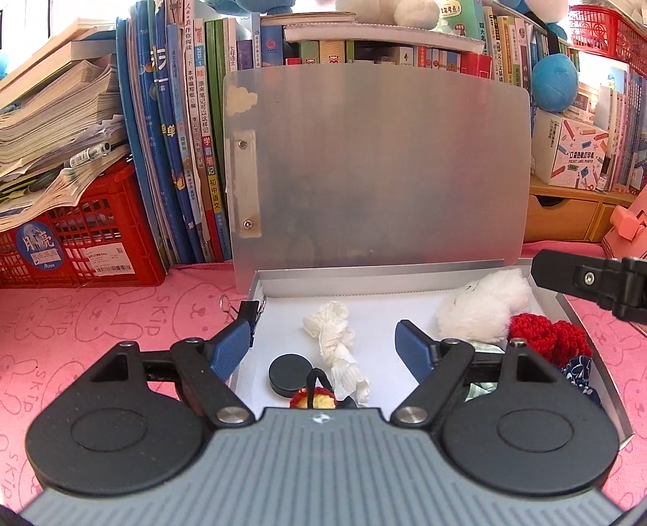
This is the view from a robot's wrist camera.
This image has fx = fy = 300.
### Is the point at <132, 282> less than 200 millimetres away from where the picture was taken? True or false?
false

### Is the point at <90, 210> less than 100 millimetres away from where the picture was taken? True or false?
false

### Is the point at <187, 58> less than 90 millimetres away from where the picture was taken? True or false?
false

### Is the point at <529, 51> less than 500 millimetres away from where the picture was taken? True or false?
true

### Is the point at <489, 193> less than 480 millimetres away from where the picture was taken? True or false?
true

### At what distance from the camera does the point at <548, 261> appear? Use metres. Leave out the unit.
0.114

